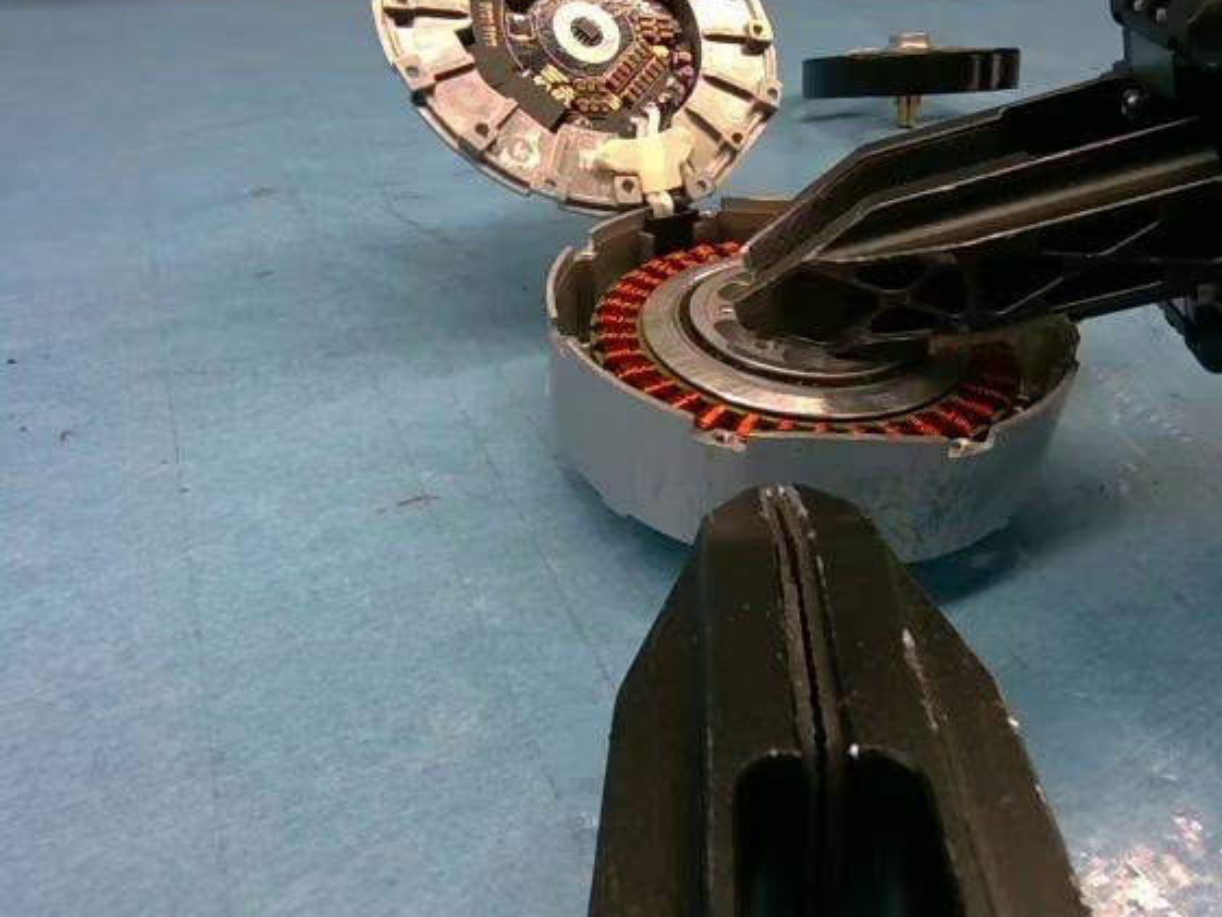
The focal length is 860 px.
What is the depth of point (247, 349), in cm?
18.7
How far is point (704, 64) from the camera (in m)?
0.199
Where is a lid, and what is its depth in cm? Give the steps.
Location: (573, 29)
Opposite edges: (382, 43), (772, 43)
Size in pixels = 772 - 382 = 390 px
Physical size: about 8.9 cm
Depth = focal length * physical size / size in pixels = 860 * 8.9 / 390 = 19.6 cm
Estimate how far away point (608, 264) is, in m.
0.177
